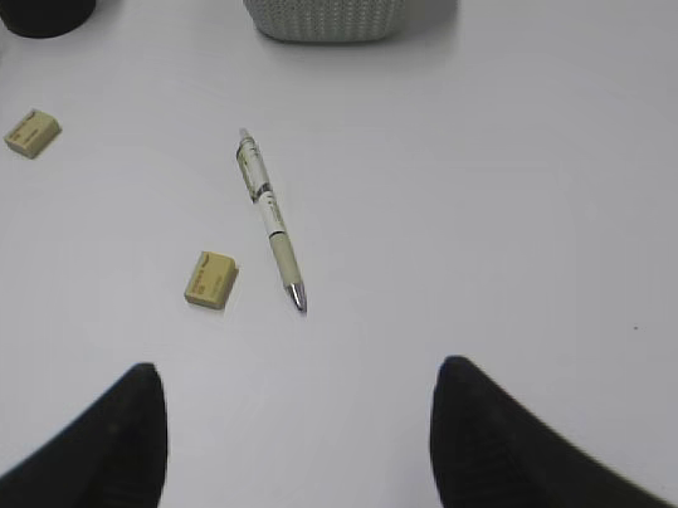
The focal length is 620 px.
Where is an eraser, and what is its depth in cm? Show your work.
Pixel: (208, 289)
Opposite edges: (202, 306), (221, 255)
Size in pixels = √((221 − 202)² + (306 − 255)²) = 54 px
True size ≈ 3.4 cm
Depth = focal length × true size ÷ size in pixels = 620 × 3.4 ÷ 54 = 39.0 cm
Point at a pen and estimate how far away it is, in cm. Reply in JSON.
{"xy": [252, 166], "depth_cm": 41.6}
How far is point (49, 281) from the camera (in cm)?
38.7
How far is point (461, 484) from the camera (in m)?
0.104
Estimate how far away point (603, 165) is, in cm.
41.9
